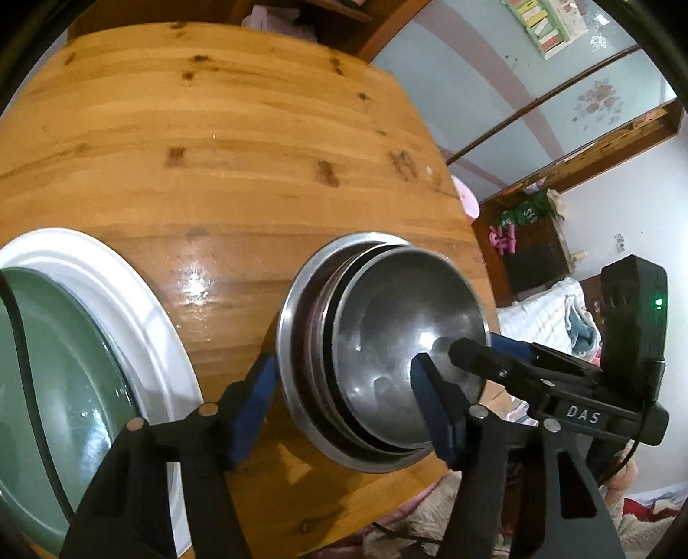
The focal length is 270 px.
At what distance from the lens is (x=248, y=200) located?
18.8 cm

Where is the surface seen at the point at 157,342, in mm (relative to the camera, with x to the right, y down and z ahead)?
(-99, 32, 113)

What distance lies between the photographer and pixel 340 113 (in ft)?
0.935

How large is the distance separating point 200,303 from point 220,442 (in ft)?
0.349

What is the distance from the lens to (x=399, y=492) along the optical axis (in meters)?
0.175

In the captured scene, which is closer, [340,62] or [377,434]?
[377,434]

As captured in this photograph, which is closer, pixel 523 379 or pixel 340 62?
pixel 523 379

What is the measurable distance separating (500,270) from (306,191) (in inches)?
81.67

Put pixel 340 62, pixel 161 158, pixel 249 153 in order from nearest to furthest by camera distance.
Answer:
1. pixel 161 158
2. pixel 249 153
3. pixel 340 62

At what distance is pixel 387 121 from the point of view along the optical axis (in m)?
0.337

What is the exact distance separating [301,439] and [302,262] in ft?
0.418

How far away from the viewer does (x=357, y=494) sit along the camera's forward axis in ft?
0.518

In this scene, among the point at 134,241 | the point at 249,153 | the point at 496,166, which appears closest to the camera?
the point at 134,241

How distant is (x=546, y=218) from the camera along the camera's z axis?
1.637 metres

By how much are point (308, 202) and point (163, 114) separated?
16.6 cm

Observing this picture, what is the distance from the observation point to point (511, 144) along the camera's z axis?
3.637 feet

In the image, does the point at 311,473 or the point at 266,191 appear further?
the point at 266,191

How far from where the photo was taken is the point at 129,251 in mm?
131

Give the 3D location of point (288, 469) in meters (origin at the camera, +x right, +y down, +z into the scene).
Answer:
(-0.037, 0.126, 0.142)

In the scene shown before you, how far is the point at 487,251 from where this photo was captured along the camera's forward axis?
1.823m

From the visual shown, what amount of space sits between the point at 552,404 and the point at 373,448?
0.310ft

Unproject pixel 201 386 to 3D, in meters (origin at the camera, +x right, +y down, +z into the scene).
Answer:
(-0.086, 0.064, 0.134)

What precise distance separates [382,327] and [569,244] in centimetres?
243.0
